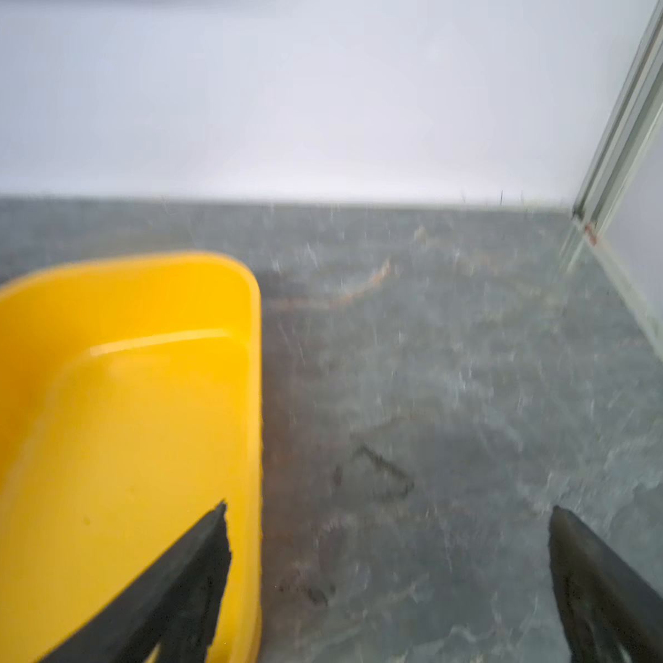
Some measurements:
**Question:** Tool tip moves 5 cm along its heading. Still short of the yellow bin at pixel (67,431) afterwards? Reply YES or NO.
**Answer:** YES

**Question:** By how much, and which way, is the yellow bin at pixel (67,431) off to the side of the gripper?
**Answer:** 19.8 cm left

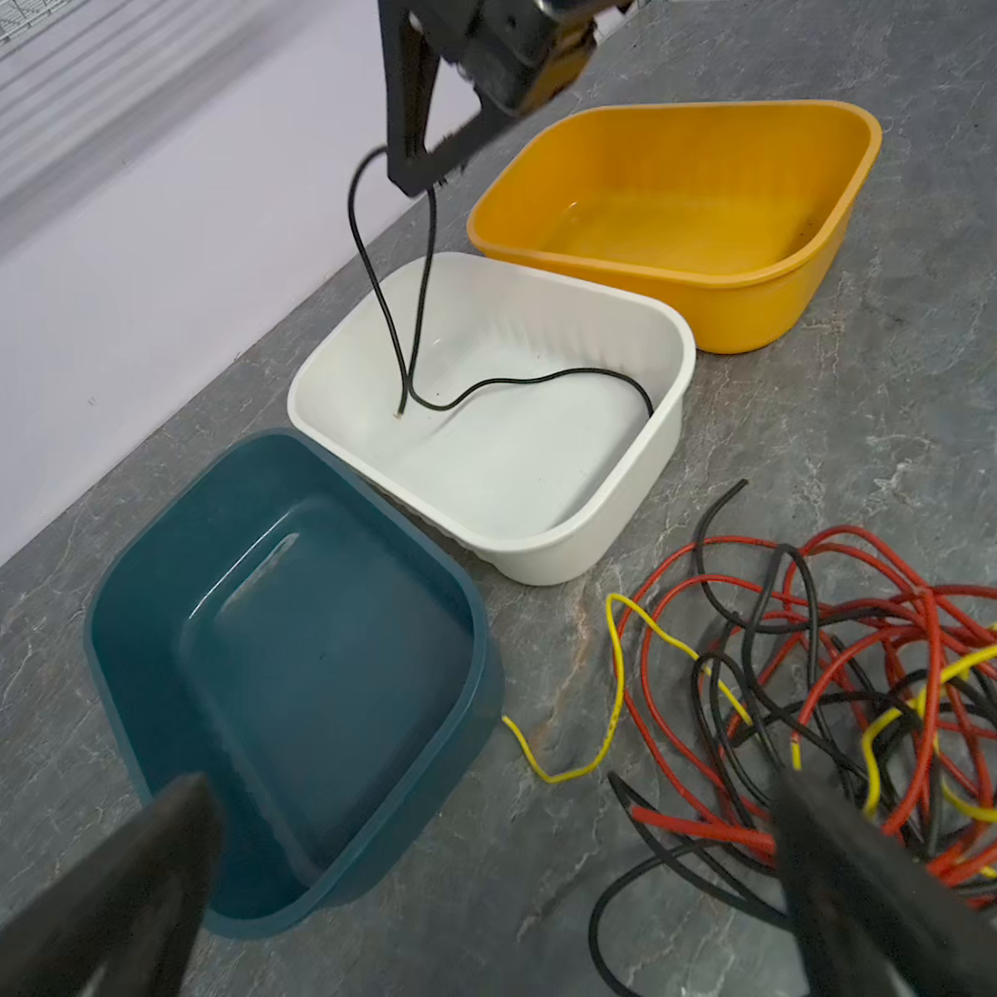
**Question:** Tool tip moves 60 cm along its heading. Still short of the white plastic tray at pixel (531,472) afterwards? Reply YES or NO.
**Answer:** NO

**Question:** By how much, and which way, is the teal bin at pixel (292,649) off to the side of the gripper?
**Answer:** 11.3 cm left

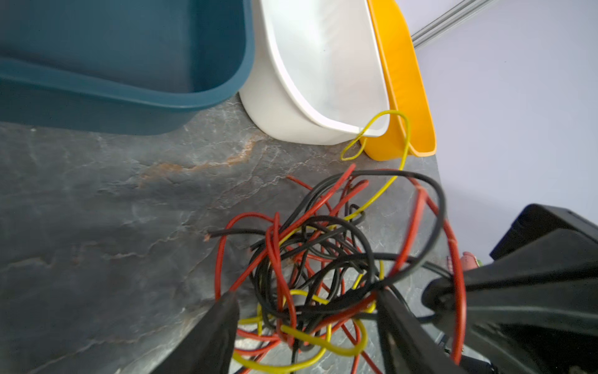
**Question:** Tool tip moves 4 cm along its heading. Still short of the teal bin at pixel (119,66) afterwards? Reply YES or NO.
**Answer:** YES

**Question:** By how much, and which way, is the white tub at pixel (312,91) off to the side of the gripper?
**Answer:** 1.5 cm right

